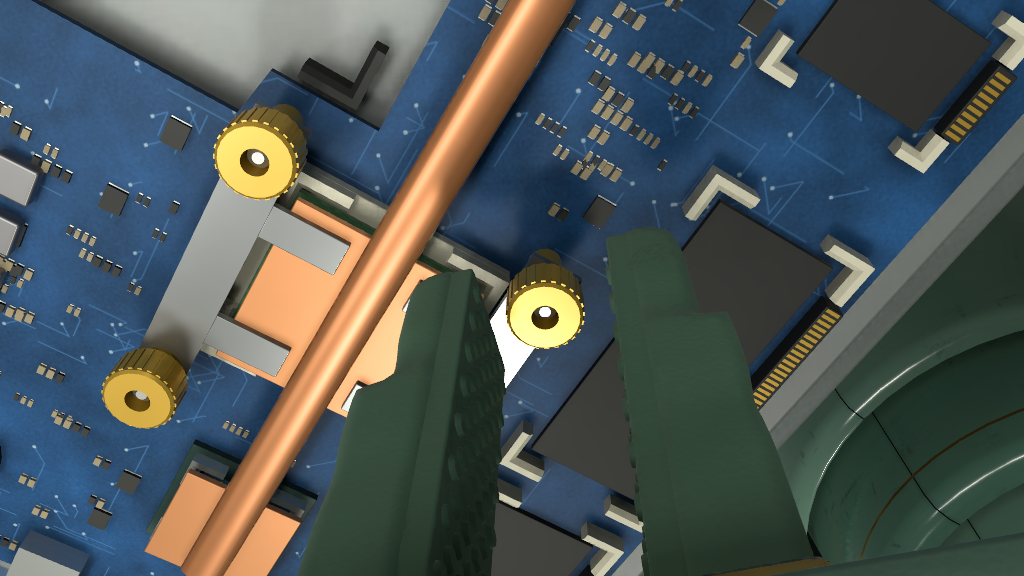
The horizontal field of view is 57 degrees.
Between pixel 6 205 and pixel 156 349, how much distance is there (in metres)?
0.038

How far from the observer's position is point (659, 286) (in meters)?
0.127

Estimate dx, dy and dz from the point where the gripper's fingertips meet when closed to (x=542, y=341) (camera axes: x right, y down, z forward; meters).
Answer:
(-0.001, 0.007, 0.012)

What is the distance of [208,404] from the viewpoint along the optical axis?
198mm

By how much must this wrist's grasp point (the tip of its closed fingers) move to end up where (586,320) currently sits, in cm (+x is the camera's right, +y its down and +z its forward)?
(0.8, 0.4, 3.3)

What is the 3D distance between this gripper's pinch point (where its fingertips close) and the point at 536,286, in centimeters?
0.8

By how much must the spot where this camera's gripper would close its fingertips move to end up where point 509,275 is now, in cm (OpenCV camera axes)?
(-0.7, -0.5, 2.7)

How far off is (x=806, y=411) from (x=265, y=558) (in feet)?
0.408

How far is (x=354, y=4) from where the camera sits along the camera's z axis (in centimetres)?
16.4

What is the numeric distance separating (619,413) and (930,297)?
41.4 centimetres

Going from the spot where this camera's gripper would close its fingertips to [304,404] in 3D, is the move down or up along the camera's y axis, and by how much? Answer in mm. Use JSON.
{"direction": "down", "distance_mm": 20}

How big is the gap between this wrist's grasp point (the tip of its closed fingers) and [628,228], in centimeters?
3.1

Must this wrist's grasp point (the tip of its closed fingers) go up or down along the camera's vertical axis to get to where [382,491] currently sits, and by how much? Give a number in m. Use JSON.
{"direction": "down", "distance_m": 0.019}

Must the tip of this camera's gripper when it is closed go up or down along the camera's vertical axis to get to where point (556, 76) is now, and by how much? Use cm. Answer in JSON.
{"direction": "up", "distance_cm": 3.9}

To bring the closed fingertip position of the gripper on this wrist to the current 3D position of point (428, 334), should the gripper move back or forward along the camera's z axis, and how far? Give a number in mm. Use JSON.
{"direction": "back", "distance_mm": 20}

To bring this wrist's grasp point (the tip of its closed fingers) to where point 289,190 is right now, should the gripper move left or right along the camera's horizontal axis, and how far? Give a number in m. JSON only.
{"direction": "left", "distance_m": 0.046}

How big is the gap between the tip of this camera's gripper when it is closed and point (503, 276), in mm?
27

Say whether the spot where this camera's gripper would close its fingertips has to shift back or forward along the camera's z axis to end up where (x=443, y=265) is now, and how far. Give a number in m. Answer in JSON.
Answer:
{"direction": "forward", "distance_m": 0.023}

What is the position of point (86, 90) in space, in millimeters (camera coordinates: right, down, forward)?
(-75, -35, 166)

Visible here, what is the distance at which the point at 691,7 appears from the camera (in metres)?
0.157
